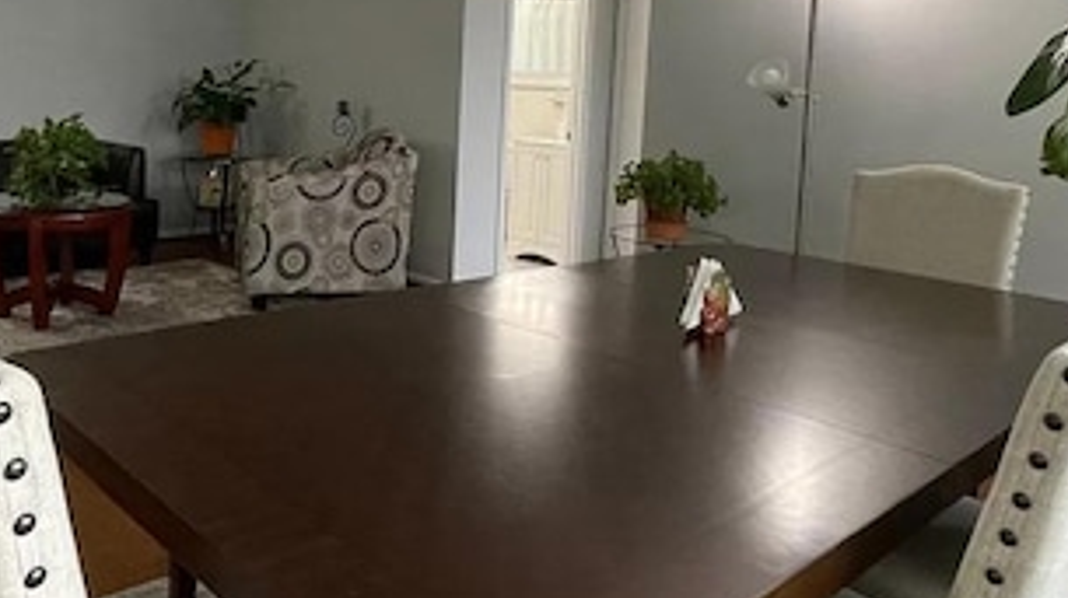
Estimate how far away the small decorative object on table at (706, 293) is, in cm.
169.7
